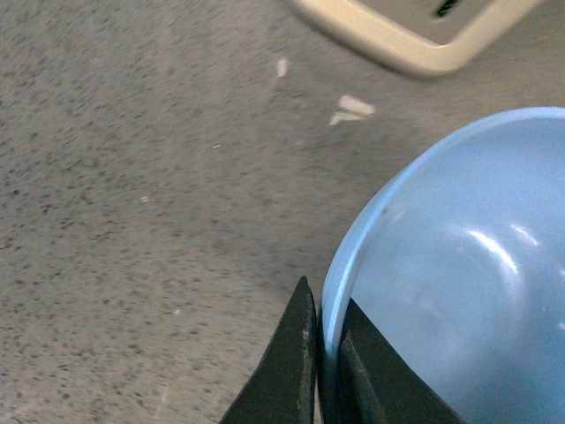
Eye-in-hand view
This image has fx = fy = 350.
Operator: How far does the blue bowl at 459,265 sit from the surface at 536,365? A rough figure will do.
Robot: 51 mm.
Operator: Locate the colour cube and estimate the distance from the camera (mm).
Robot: No colour cube visible.
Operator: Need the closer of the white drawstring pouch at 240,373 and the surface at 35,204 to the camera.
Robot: Not found.
Operator: Say whether the surface at 387,361 is located less than 50 mm from the camera that shot this.
Robot: No.
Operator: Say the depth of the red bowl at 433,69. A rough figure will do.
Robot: Not in frame.
